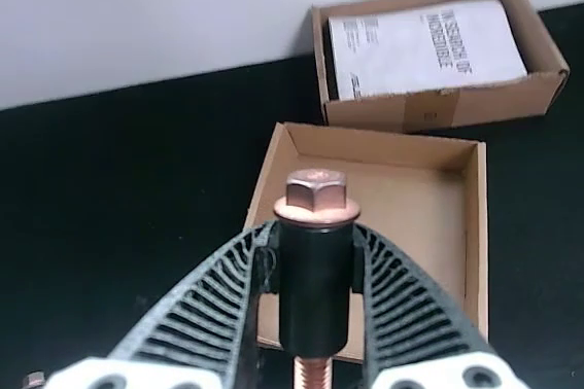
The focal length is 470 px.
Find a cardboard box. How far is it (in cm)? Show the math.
Pixel: (525, 96)
Opposite edges: (318, 75), (553, 42)
Apparent span = √((553 - 318)² + (75 - 42)²) = 237 px
Real span ≈ 17.9 cm
Depth = focal length · real span / apparent span = 470 · 17.9 / 237 = 35.5 cm
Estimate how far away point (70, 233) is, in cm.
37.0
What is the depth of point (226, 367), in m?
0.081
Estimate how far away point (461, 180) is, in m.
0.354
